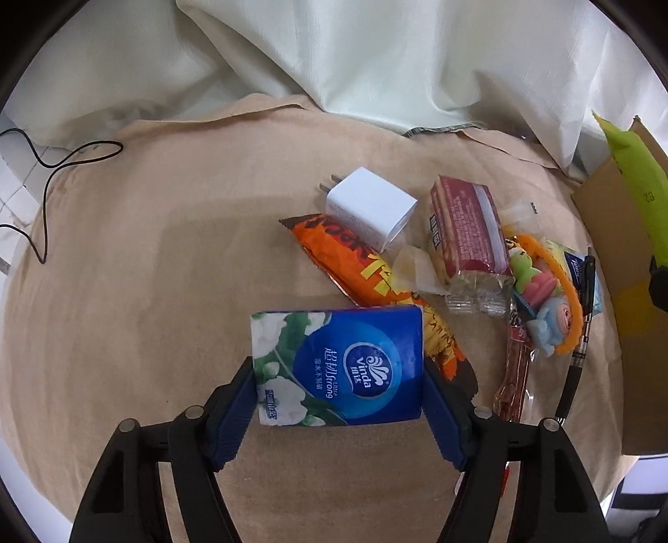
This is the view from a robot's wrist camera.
How far does the spot at pixel 144,251 lie from the point of view of this shot? about 14.9 centimetres
How far away from the viewer does the spot at pixel 198,98 sit? about 19.7 centimetres
What distance separates the spot at pixel 151,438 from the camera? about 5.9 centimetres
If you measured straight from the spot at pixel 151,438 to the spot at pixel 170,399 with a ruler, what would you get? about 6.7 centimetres
